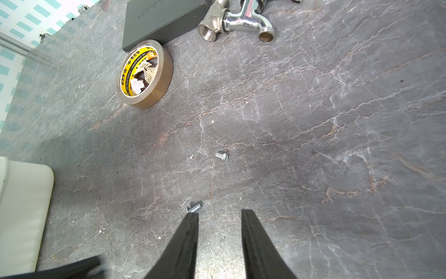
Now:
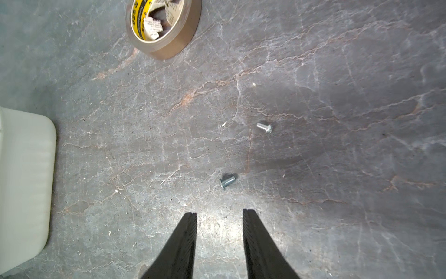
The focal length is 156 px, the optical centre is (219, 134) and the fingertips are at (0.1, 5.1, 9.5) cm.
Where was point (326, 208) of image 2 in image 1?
[278, 225]
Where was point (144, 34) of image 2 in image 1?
[131, 90]
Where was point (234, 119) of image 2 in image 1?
[199, 152]
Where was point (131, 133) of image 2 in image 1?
[116, 173]
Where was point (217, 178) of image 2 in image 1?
[186, 207]
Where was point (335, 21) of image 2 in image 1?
[266, 69]
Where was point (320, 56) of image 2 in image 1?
[258, 95]
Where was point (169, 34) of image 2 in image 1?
[147, 89]
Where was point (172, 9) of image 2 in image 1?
[150, 72]
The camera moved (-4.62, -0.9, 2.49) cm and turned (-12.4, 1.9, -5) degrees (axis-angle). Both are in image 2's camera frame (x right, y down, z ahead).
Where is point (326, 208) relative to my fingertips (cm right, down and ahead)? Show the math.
In image 1: (278, 225)
Lens distortion: small
Corrected for the turn = (278, 225) rotated by (12.4, -1.9, 5) degrees = (261, 188)
Parallax in x = 261 − 326 = -65 px
Pixels from centre = 261 − 219 = 42 px
Depth = (focal length × move right − pixels from centre × move ahead) / parallax = (156 × (-4.62) − 42 × 2.49) / (-65) = (-720.72 − 104.58) / (-65) = -825.3 / (-65) = 12.7 cm
Right of the camera ≈ 8.7 cm
Down from the camera ≈ 5.6 cm
From the fingertips = (right, down, depth) − fingertips = (8.7, 5.6, 12.7) − (0.1, 5.1, 9.5) = (8.6, 0.5, 3.2) cm
Between the fingers? no
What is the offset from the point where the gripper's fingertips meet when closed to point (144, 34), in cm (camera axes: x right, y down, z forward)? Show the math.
In image 1: (131, 90)
Lens distortion: small
Corrected for the turn = (131, 90) rotated by (12.4, -1.9, 5) degrees = (121, 40)
Parallax in x = 121 − 144 = -23 px
Pixels from centre = 121 − 219 = -98 px
Depth = (focal length × move right − pixels from centre × move ahead) / parallax = (156 × (-4.62) − (-98) × 2.49) / (-23) = (-720.72 − (-244.02)) / (-23) = -476.7 / (-23) = 20.7 cm
Right of the camera ≈ -9.9 cm
Down from the camera ≈ -12.4 cm
From the fingertips = (right, down, depth) − fingertips = (-9.9, -12.4, 20.7) − (0.1, 5.1, 9.5) = (-10.0, -17.5, 11.2) cm
Between the fingers? no
